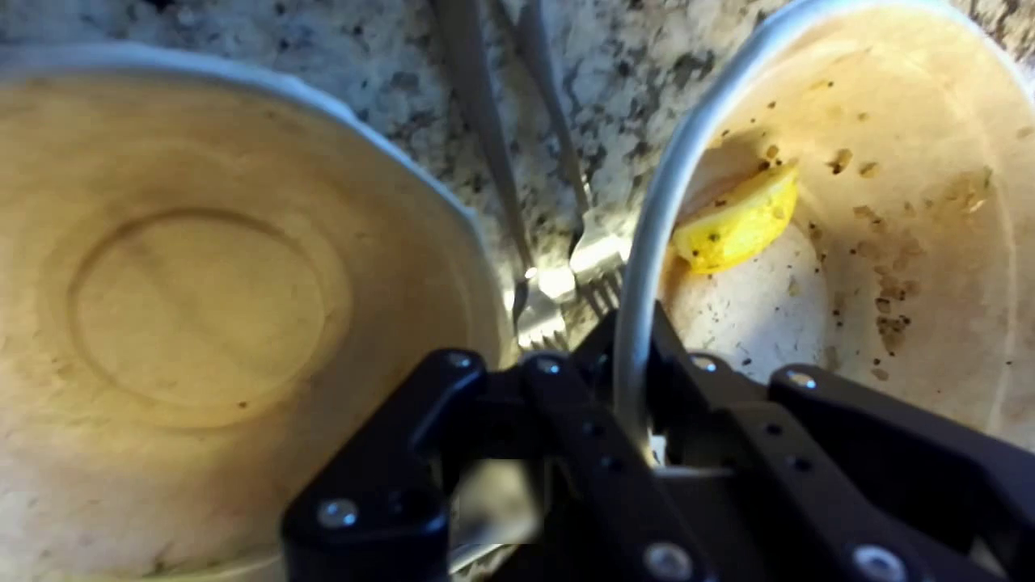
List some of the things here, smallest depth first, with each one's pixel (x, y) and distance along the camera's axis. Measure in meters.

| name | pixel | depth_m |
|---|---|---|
| silver metal fork | [597, 259] | 0.290 |
| silver metal fork | [539, 322] | 0.293 |

